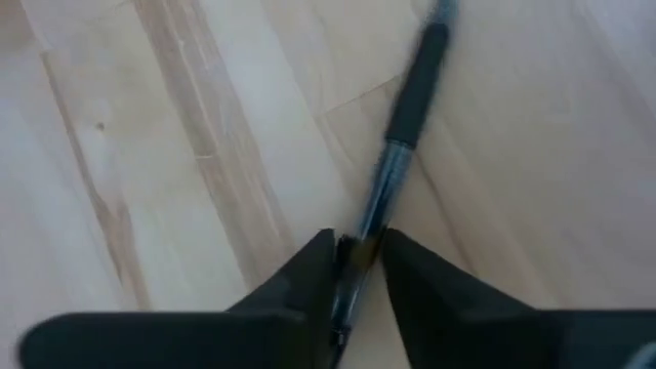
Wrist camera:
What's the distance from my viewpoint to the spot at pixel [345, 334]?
Estimated at 3.6 inches.
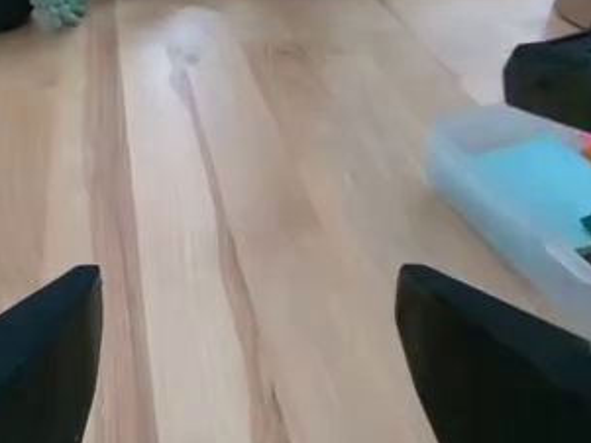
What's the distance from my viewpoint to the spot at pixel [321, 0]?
Estimated at 22.3 inches.
